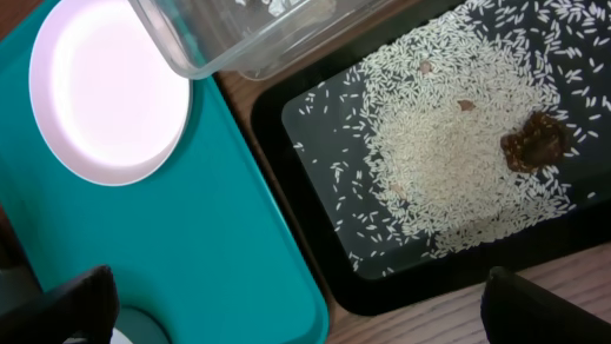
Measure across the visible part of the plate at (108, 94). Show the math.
True span ≈ 18.2 cm
Edge pixels: (47, 18), (158, 167)
Apparent span = sqrt((158 - 47)^2 + (167 - 18)^2) = 186 px
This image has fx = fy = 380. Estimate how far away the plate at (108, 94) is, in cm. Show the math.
Distance from the camera = focal length * true span / apparent span = 380 * 18.2 / 186 = 37.2 cm
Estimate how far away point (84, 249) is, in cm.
41.2
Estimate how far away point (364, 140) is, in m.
0.305
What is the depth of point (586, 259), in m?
0.268
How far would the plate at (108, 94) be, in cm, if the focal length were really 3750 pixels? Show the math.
Distance from the camera = focal length * true span / apparent span = 3750 * 18.2 / 186 = 366.9 cm
